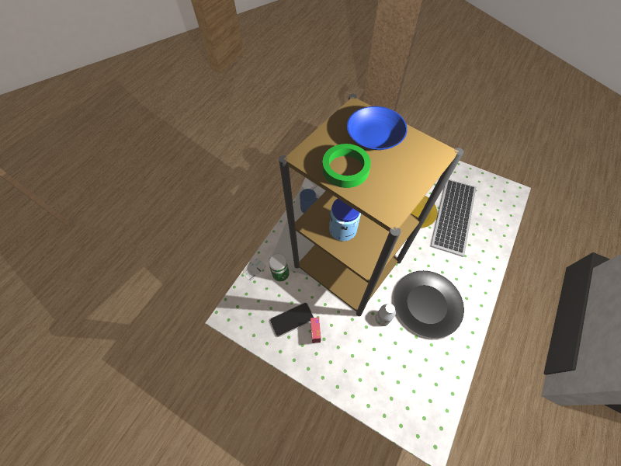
camera depth of the bottle at 385,314: 1.073 meters.
est. distance the bottle at 385,314 to pixel 344,278: 0.222 meters.
nearer of pixel 307,224 and the keyboard at 454,217: Pixel 307,224.
the bowl at 376,127 z distance from camera: 0.773 meters.
